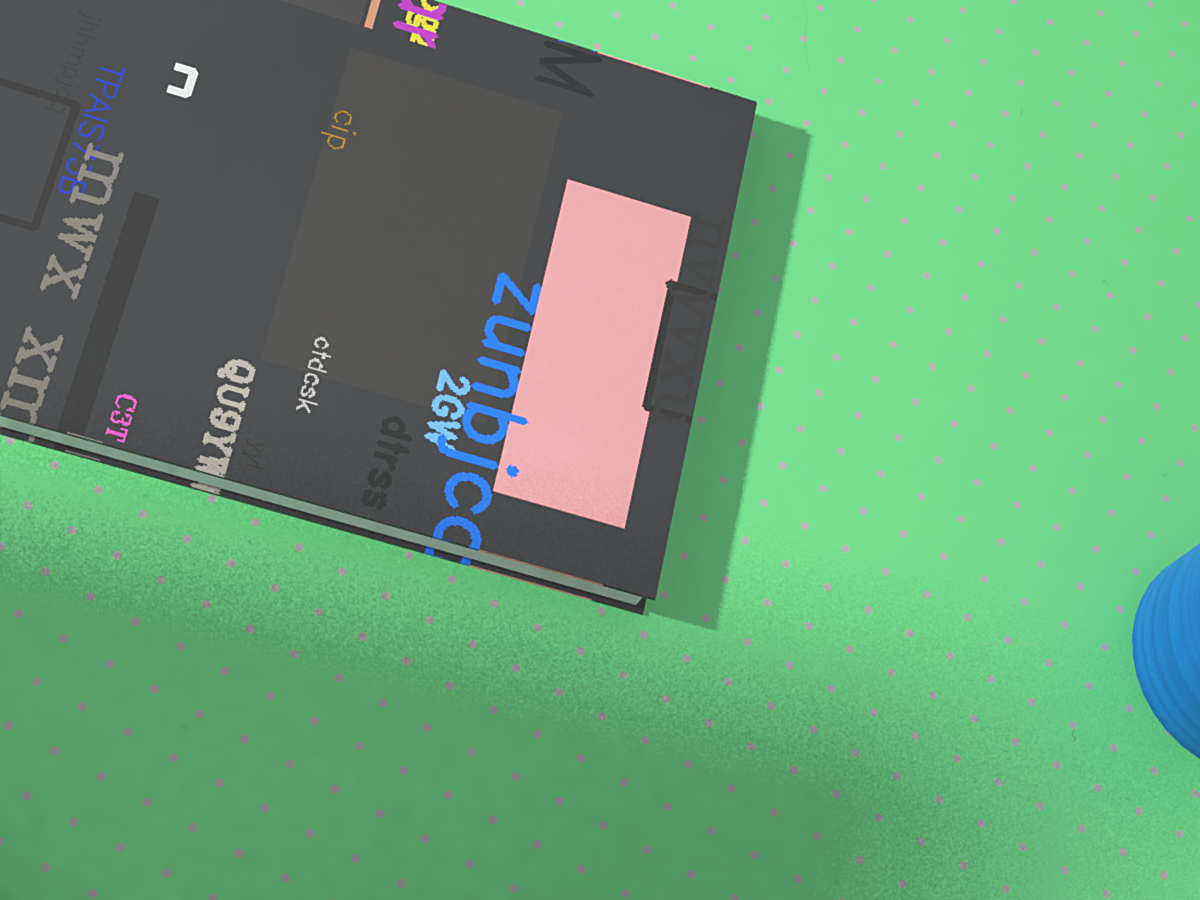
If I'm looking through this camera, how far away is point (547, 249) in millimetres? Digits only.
548

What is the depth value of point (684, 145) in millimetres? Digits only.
566

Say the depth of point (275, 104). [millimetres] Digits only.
545

